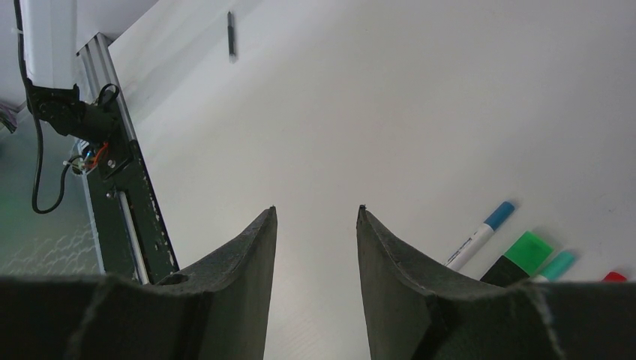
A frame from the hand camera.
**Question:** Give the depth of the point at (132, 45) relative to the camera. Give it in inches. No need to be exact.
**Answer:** It's about 27 in away.

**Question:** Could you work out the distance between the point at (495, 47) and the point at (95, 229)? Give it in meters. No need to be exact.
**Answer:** About 0.65 m apart.

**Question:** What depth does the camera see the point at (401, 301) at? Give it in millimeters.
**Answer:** Around 69 mm.

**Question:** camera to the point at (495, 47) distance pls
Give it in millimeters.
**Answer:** Roughly 376 mm from the viewpoint.

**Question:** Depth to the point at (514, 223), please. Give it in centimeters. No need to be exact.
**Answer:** About 31 cm.

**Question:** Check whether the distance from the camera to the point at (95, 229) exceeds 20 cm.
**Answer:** Yes.

